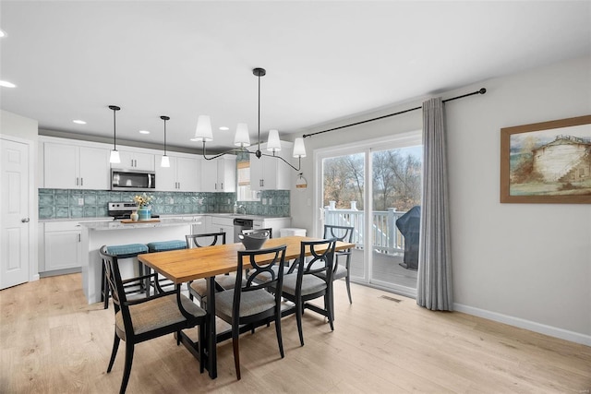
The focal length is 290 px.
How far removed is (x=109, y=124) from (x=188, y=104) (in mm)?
1884

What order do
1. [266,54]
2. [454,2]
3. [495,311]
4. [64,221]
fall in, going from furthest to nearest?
1. [64,221]
2. [495,311]
3. [266,54]
4. [454,2]

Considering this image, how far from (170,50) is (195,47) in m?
0.22

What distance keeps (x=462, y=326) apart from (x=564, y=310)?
84 centimetres

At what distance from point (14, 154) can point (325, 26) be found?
185 inches

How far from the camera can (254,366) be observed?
214 cm

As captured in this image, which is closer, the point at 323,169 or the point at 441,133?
the point at 441,133

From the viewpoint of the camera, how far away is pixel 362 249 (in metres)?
4.26

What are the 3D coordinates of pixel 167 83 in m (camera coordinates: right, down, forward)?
(-1.34, -1.19, 3.01)

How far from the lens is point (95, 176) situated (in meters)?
5.20

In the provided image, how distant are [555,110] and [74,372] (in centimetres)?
445

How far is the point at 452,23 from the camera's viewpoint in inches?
78.3

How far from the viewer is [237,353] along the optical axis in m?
1.99

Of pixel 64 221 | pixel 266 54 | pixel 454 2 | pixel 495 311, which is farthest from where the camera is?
pixel 64 221

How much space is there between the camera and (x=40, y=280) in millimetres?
4379

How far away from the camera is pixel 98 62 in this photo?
254cm

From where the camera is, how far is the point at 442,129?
3.17 meters

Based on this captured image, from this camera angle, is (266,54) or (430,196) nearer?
(266,54)

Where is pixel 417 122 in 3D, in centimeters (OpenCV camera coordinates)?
(149, -91, 351)

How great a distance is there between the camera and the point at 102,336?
2.60 meters

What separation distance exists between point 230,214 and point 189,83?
3.76 meters

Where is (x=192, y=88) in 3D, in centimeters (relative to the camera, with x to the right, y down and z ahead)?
(-112, -119, 313)

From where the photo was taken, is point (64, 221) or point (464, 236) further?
point (64, 221)
